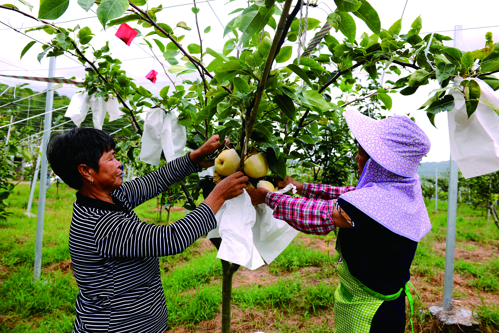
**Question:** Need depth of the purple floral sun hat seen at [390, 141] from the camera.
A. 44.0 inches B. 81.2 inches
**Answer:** A

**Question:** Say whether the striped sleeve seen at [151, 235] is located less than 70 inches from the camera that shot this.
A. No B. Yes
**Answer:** B

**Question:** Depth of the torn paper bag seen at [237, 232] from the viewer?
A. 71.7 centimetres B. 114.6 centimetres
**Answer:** B

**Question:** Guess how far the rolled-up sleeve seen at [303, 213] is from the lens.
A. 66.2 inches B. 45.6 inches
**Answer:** B

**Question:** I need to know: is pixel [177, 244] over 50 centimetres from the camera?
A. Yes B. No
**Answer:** A

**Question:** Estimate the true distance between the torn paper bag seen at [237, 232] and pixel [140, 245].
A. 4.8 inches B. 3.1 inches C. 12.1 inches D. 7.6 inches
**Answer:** C

